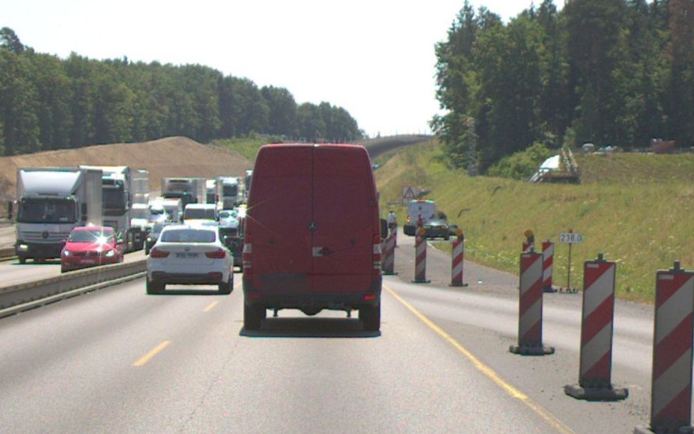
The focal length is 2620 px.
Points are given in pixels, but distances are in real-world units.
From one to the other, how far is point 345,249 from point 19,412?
15.3 meters

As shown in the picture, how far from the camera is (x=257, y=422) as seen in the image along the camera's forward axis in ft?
63.5

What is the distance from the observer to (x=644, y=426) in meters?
19.6

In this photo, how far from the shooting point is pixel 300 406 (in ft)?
70.0

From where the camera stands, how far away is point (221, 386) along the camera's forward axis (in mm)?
23744

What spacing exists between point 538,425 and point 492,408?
5.92 feet

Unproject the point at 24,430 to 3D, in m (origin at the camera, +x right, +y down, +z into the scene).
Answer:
(-2.28, 1.50, 18.46)

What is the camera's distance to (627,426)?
1958 centimetres

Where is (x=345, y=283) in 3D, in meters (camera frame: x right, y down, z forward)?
(-0.02, 0.89, 35.57)

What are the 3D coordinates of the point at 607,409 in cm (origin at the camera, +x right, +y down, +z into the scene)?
(209, 154, 2108)

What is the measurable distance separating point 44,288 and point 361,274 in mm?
10223

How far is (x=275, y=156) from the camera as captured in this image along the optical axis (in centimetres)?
3559

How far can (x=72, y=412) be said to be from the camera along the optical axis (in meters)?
20.5

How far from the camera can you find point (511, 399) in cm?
2232

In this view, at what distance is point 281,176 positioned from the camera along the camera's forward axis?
117ft

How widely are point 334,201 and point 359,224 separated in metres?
0.45

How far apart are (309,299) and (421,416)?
15211mm
